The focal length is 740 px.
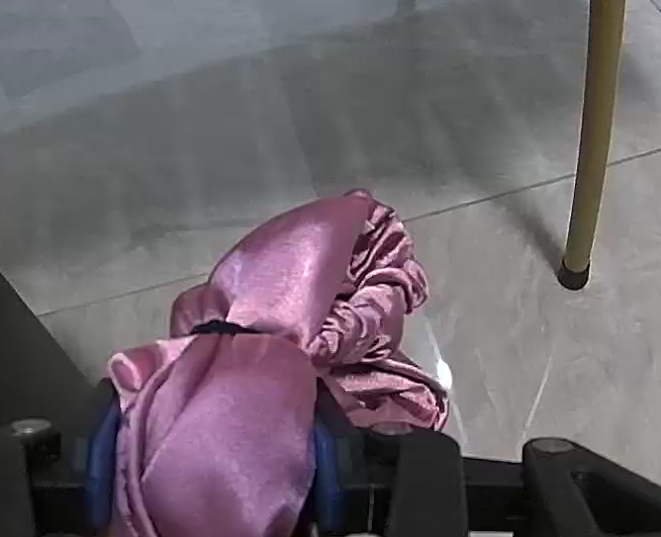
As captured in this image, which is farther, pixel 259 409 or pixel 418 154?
pixel 418 154

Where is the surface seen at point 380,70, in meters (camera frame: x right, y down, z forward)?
(0.052, -0.191, 0.698)

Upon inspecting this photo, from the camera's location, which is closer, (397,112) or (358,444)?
(358,444)

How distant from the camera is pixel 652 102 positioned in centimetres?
63.0

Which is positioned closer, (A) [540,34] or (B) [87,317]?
(B) [87,317]

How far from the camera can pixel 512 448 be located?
48.1cm

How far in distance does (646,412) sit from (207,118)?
1.566ft

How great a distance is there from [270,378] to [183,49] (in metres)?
0.705

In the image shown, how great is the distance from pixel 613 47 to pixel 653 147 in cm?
28.2

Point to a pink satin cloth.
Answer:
(237, 421)

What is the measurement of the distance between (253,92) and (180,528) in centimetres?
64.2

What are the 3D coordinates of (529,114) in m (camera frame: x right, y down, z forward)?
(0.184, -0.136, 0.643)

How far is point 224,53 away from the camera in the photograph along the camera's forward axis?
0.750 metres

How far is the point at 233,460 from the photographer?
0.361 feet

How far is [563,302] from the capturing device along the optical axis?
53.7 centimetres

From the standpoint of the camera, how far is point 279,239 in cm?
15.6

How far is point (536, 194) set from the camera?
59.3 centimetres

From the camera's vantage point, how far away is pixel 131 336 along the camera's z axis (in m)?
0.571

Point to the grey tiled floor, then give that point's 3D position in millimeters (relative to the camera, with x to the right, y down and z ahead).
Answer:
(654, 203), at (273, -50, 571)
